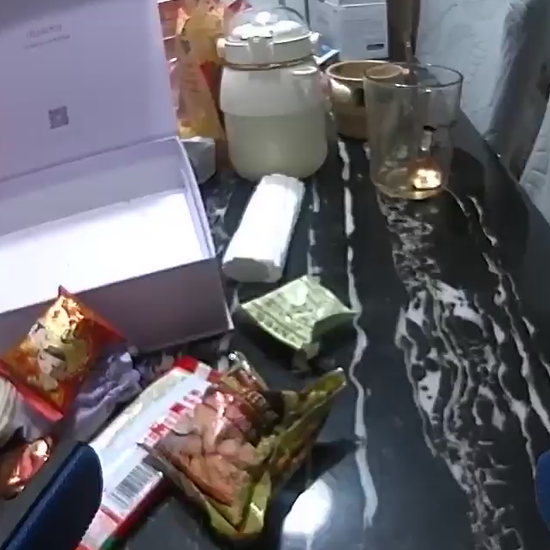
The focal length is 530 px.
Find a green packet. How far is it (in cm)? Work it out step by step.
Pixel: (298, 312)
Edge pixels: (274, 337), (321, 284)
Size in the image = sqrt((321 - 274)^2 + (337 - 284)^2) = 71 px
Actual size ≈ 4.5 cm
Distance from the camera = focal length * actual size / size in the image = 530 * 4.5 / 71 = 33.6 cm
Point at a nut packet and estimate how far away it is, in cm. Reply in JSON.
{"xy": [47, 367], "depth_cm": 24.4}
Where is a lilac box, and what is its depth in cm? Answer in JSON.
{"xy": [80, 189], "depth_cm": 46.2}
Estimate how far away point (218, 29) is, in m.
0.455
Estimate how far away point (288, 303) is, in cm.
32.9
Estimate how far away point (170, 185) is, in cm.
49.4
